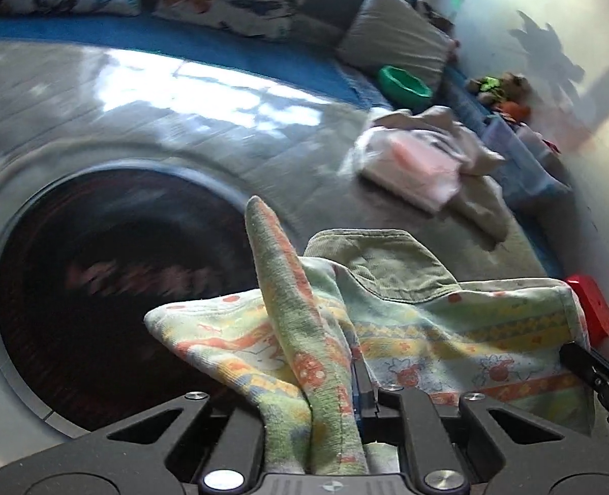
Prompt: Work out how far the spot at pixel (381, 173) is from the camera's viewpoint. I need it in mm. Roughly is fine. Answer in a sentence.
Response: In this image, the depth of the spot at pixel (381, 173) is roughly 451 mm.

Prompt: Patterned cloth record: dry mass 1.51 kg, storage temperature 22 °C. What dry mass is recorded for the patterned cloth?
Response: The recorded dry mass of the patterned cloth is 1.51 kg.

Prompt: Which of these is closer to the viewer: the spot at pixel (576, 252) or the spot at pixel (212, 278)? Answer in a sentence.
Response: Of the spot at pixel (576, 252) and the spot at pixel (212, 278), the shallower in depth is the spot at pixel (212, 278).

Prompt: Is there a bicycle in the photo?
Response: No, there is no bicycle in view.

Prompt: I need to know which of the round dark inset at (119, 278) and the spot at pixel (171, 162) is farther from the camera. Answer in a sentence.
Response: Of the round dark inset at (119, 278) and the spot at pixel (171, 162), the more remote from the camera is the spot at pixel (171, 162).

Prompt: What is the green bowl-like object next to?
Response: It is next to a light grey pillow.

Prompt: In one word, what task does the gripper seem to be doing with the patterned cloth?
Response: Folding

